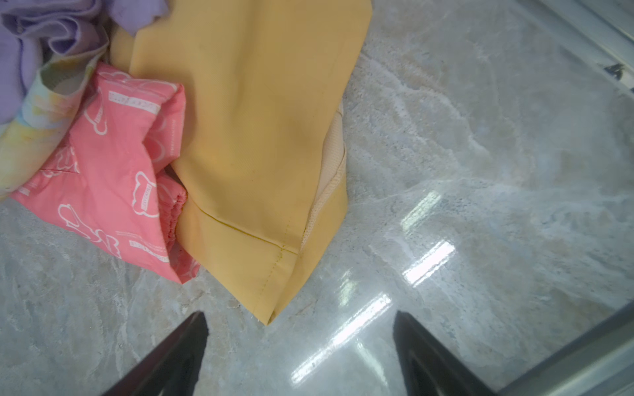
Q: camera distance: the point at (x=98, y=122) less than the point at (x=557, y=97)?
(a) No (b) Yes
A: a
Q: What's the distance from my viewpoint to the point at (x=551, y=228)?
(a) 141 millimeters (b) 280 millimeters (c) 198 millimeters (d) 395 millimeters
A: a
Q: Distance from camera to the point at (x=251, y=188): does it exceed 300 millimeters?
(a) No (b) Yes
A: a
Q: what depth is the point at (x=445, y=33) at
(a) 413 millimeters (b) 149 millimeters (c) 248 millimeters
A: b
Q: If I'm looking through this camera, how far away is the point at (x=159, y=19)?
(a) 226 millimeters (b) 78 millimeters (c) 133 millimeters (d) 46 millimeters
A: c
